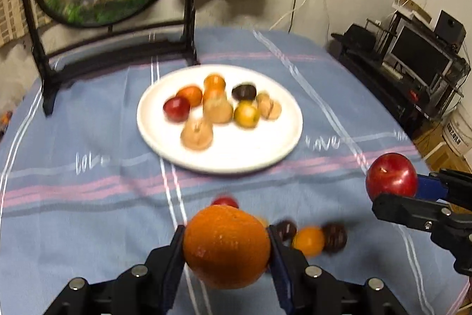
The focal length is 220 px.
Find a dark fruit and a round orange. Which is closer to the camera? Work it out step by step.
Dark fruit: at (177, 107), depth: about 29.5 cm
Round orange: at (226, 246), depth: about 9.0 cm
Comparison: 9.0 < 29.5
Answer: round orange
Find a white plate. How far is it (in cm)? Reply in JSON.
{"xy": [236, 150], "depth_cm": 30.2}
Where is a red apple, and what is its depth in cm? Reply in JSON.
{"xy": [391, 174], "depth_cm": 10.4}
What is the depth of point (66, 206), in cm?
22.5
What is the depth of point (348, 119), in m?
0.372
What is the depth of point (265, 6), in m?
0.887
